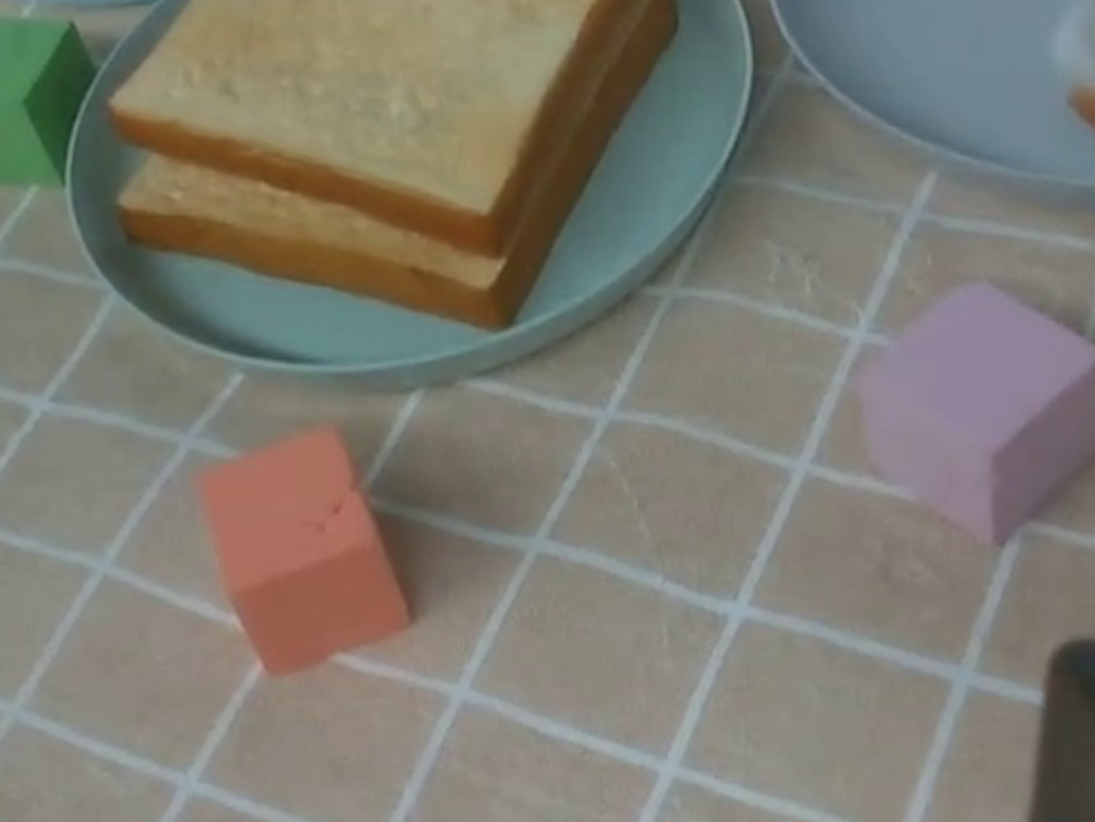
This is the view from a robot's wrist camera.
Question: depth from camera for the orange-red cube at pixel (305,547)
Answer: 16.8 inches.

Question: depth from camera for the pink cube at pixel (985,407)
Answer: 16.1 inches.

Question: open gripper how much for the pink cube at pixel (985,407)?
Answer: 1.9 inches.

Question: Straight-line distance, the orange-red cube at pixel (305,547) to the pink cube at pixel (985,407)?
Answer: 5.6 inches.

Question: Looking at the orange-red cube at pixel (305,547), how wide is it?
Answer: 1.4 inches.

